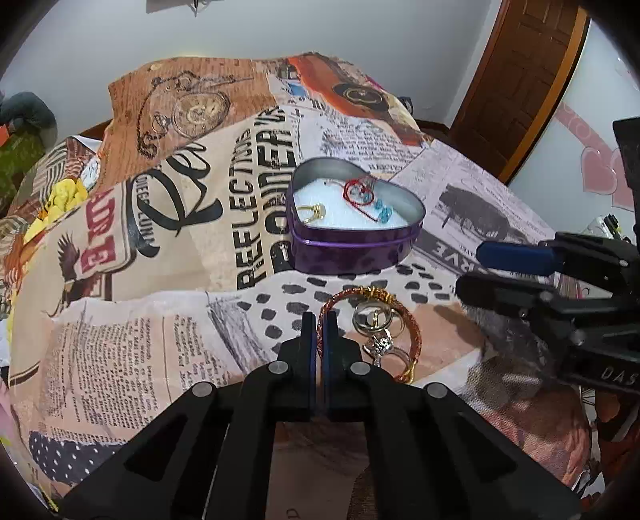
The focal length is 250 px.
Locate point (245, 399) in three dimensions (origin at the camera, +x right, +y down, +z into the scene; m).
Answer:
(-0.023, 0.043, 0.064)

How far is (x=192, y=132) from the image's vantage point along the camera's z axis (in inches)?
15.42

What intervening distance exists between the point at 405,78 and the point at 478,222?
1.784 m

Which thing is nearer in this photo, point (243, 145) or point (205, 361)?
point (205, 361)

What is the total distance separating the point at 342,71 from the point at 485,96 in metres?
1.636

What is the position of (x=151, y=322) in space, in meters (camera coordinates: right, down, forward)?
(-0.102, 0.039, 0.119)

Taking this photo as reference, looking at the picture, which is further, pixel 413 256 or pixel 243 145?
pixel 243 145

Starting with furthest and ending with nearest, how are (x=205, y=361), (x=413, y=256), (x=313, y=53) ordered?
(x=313, y=53) > (x=413, y=256) > (x=205, y=361)

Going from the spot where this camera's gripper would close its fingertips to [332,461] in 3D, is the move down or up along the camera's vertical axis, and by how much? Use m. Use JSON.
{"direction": "down", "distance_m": 0.055}

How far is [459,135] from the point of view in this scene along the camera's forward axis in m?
1.730

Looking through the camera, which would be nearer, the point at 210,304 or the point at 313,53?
the point at 210,304

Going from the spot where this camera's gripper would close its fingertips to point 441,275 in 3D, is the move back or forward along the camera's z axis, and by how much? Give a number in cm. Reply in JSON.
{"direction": "forward", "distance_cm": 3.1}

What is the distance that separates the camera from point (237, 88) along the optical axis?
1.357 feet

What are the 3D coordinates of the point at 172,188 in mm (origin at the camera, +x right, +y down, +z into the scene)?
(-148, -69, 207)

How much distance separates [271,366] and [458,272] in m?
0.152

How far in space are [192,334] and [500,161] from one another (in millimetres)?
2124

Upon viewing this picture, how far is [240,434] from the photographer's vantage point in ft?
0.163

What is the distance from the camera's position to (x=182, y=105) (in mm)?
384

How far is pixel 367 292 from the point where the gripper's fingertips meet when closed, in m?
0.035

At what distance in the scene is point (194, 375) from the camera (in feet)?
0.353

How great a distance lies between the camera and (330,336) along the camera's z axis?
3.92 inches

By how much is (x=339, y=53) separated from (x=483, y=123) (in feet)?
4.160

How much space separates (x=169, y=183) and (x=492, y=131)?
2.140 metres

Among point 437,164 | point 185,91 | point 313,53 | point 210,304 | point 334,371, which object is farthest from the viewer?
point 313,53

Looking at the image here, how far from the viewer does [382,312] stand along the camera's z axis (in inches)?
5.32

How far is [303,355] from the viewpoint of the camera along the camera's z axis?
8.8 cm

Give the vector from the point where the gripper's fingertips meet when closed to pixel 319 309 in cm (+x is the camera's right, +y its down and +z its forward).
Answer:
(-0.1, -0.7, 0.3)
